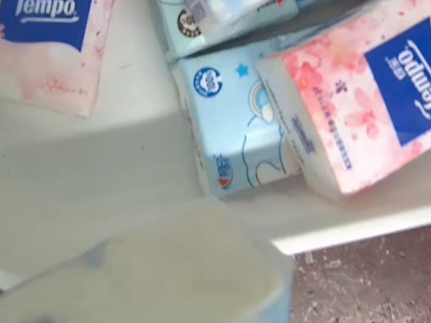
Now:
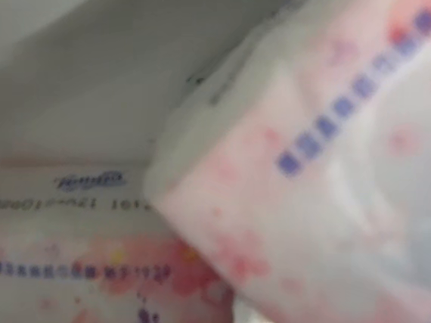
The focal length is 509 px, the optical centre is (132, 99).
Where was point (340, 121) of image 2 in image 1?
out of view
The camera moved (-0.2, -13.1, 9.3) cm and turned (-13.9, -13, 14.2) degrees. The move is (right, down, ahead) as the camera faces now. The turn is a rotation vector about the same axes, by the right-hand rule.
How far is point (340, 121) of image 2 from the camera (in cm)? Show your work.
Match in image 1: out of view, so can't triangulate
Estimated depth ≈ 4.4 cm
